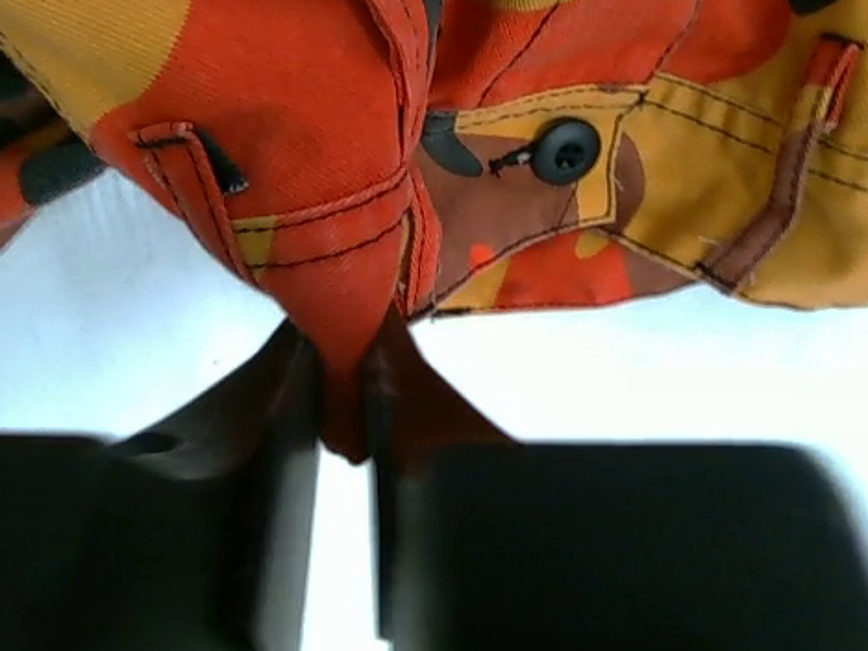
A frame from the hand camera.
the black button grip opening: 17 mm
